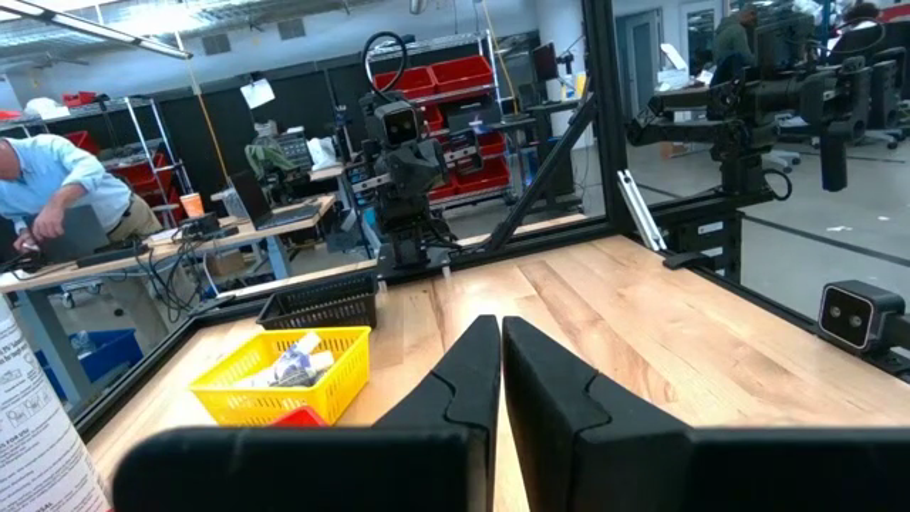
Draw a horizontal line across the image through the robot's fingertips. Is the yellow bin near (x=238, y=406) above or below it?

Below.

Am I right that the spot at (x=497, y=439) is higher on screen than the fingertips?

No.

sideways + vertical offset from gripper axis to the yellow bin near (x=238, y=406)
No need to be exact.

Left 22 cm; down 22 cm.

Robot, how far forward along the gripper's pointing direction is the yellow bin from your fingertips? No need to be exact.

About 25 cm.

